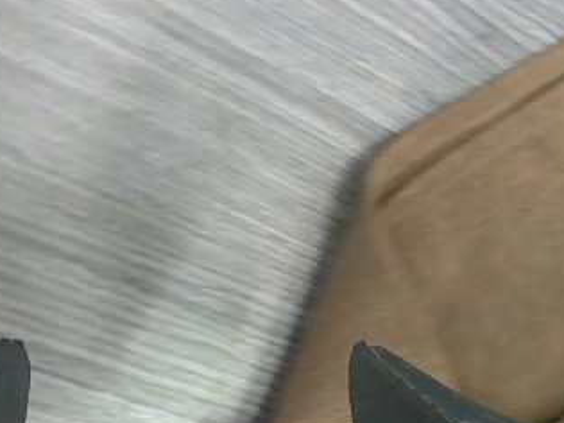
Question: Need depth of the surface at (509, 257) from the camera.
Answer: 24 centimeters.

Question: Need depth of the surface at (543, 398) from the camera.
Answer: 25 centimeters.

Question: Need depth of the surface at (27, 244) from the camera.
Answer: 17 centimeters.

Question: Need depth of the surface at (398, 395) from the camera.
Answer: 12 centimeters.

